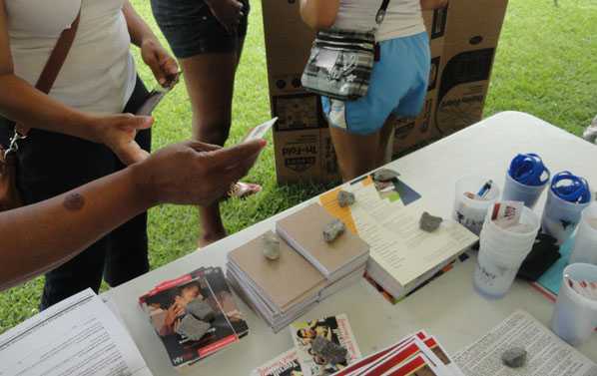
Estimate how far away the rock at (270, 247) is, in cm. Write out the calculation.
Endpoints: (271, 230), (272, 260)
True size ≈ 5.9 cm
Size in the image = √((272 - 271)² + (260 - 230)²) = 30 px
Focal length ≈ 460 px
Distance = focal length × true size / size in the image = 460 × 5.9 / 30 = 90.5 cm
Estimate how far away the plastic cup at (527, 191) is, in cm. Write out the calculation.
Endpoints: (503, 187), (541, 194)
True size ≈ 8.5 cm
Size in the image = √((541 - 503)² + (194 - 187)²) = 39 px
Distance = focal length × true size / size in the image = 460 × 8.5 / 39 = 100.3 cm
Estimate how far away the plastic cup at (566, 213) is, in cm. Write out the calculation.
Endpoints: (542, 231), (589, 188)
True size ≈ 13.4 cm
Size in the image = √((589 - 542)² + (231 - 188)²) = 64 px
Distance = focal length × true size / size in the image = 460 × 13.4 / 64 = 96.3 cm
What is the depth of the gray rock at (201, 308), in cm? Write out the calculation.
Endpoints: (185, 310), (214, 310)
True size ≈ 5.1 cm
Size in the image = 214 - 185 = 29 px
Distance = focal length × true size / size in the image = 460 × 5.1 / 29 = 80.9 cm
